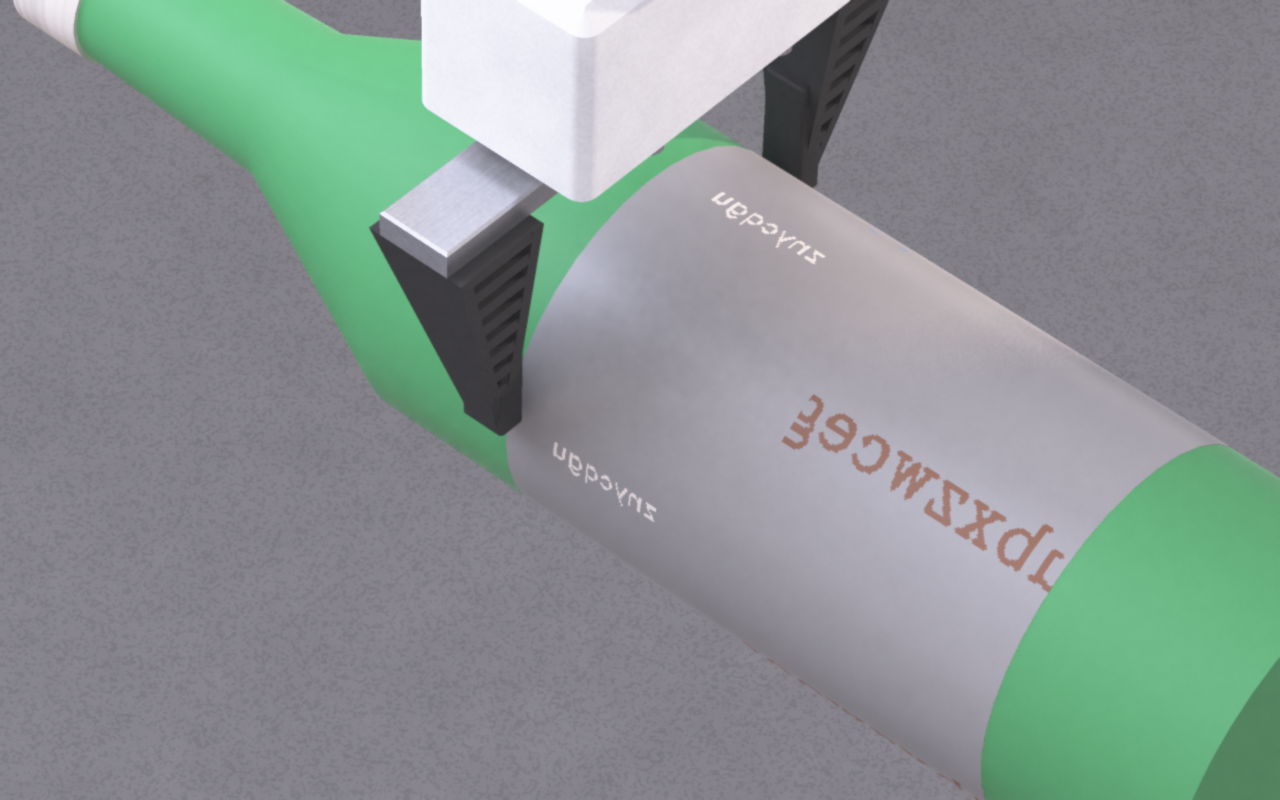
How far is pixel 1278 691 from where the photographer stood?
908mm

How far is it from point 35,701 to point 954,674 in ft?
5.039

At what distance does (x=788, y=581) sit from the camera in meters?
0.944

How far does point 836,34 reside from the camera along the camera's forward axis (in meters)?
0.979

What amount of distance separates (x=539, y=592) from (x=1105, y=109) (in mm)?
428

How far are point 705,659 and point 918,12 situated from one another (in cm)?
44.8

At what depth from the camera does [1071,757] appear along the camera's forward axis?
91.5 cm

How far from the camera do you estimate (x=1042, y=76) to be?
2719 mm

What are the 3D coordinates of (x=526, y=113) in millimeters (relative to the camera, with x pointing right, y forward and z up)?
(-19, 912, 48)

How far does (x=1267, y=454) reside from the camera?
8.346 ft

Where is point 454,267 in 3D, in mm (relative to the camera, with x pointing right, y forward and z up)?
(-31, 917, 22)

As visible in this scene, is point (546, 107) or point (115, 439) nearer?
point (546, 107)

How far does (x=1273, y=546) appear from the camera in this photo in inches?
36.00

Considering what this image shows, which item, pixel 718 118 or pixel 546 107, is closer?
pixel 546 107

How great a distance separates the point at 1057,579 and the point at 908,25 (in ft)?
6.040

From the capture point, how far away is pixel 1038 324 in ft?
8.528

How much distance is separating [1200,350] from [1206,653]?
1.696 m

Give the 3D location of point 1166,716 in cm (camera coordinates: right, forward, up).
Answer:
(8.8, 90.4, -5.3)

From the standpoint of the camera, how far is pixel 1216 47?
8.977ft

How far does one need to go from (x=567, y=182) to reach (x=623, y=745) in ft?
4.956
